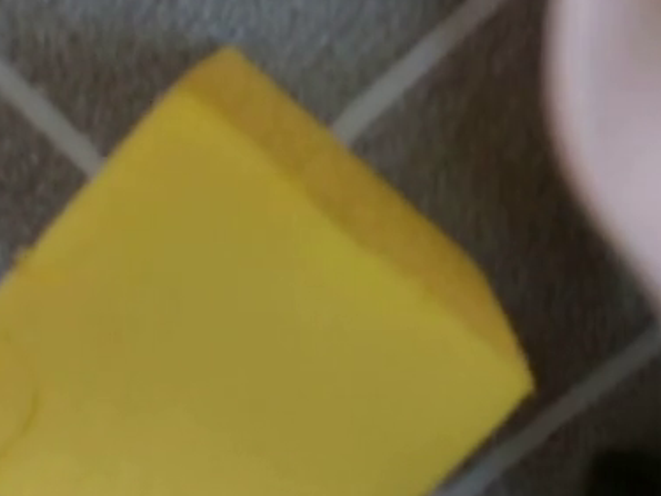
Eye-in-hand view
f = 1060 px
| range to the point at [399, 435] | 9.3 centimeters |
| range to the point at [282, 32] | 12.5 centimeters |
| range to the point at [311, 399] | 9.2 centimeters |
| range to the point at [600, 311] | 13.1 centimeters |
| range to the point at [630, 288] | 13.1 centimeters |
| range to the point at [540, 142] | 12.7 centimeters |
